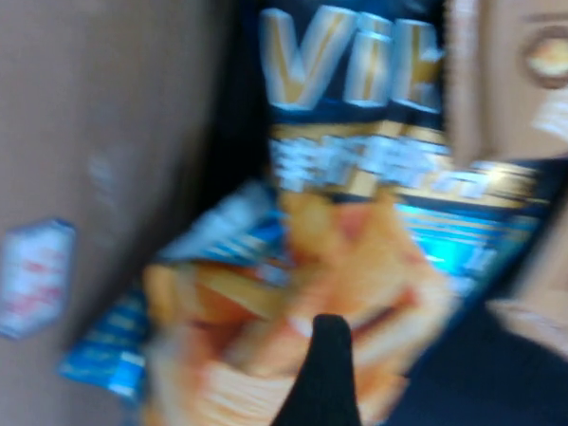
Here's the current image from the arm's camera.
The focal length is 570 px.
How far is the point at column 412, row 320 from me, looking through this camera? It's roughly 20.2 centimeters from the lens.
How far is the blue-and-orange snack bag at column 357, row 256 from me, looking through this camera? It's roughly 19.3 centimeters from the lens.
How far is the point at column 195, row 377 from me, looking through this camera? It's roughly 19.4 centimeters from the lens.
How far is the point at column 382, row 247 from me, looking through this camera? It's roughly 19.5 centimeters from the lens.
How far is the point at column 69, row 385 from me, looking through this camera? It's roughly 20.4 centimeters from the lens.
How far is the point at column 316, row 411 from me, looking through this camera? It's roughly 7.7 centimeters from the lens.
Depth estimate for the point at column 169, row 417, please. Its depth is about 19.9 centimeters.
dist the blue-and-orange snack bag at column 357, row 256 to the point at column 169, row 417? Estimated: 8.6 centimeters.
